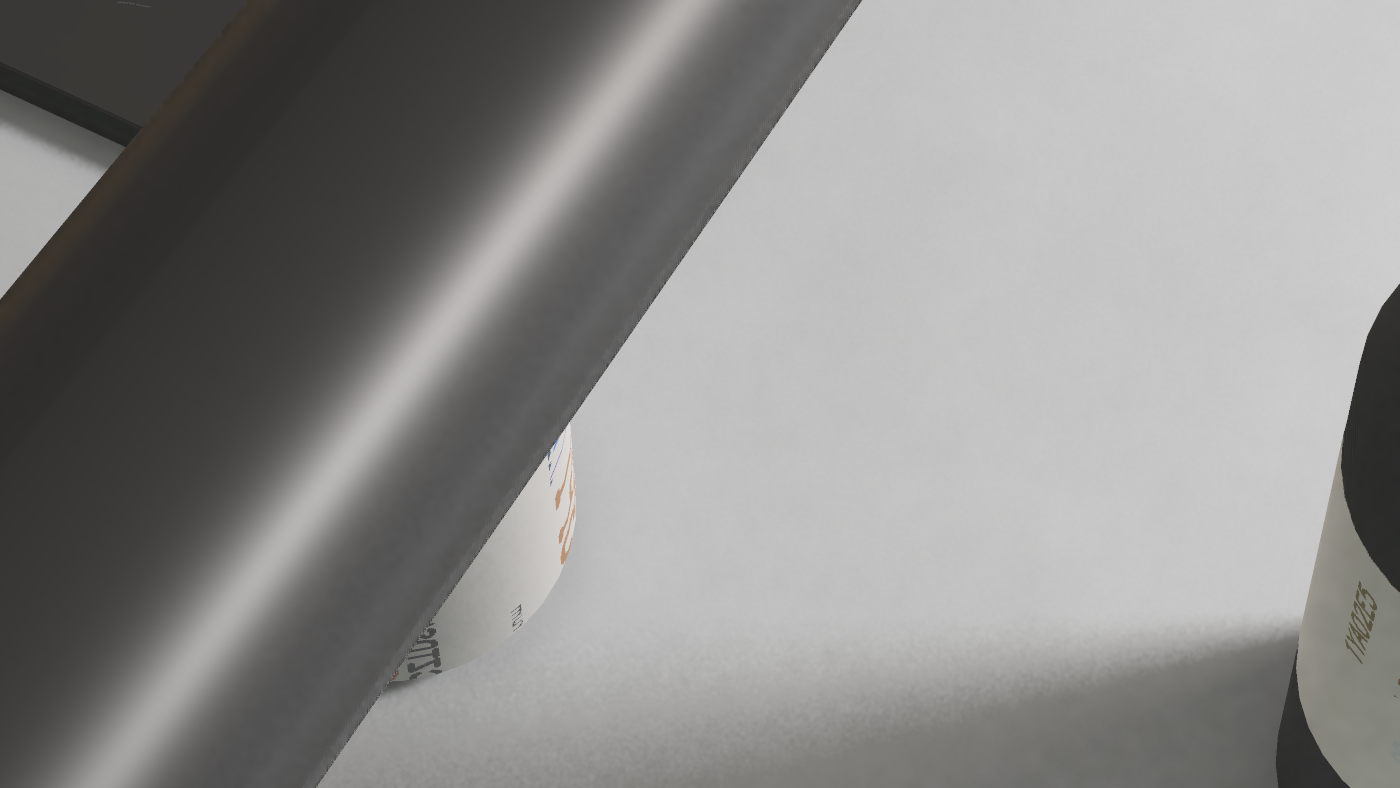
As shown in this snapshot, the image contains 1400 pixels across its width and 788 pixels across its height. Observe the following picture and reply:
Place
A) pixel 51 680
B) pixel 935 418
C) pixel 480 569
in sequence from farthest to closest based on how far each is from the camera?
pixel 935 418, pixel 480 569, pixel 51 680

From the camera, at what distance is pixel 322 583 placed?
0.388m

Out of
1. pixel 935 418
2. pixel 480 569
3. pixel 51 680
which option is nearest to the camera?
pixel 51 680

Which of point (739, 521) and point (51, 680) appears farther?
point (739, 521)

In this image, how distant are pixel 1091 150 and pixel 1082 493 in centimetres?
6.8

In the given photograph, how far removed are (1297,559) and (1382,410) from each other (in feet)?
0.495

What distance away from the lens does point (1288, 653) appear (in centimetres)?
87.7

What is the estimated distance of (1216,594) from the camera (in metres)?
0.882

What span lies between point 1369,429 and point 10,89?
0.296 m

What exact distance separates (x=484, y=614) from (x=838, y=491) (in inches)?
2.81

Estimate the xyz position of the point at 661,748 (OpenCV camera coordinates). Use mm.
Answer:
(-7, 60, 870)

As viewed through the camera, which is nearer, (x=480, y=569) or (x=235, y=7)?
(x=480, y=569)

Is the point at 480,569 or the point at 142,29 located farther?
the point at 142,29

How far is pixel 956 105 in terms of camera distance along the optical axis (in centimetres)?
92.6

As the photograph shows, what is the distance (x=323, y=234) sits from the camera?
400mm

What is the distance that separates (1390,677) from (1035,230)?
0.160 m

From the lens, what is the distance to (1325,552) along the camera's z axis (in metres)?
0.788

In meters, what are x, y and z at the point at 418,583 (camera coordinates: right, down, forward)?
(-0.022, 0.015, 0.401)

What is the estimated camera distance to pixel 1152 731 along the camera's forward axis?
0.870 metres

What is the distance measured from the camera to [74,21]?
3.042 feet

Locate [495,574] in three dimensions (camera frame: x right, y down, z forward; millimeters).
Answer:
(-34, 30, 849)

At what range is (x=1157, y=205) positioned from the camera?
3.006ft
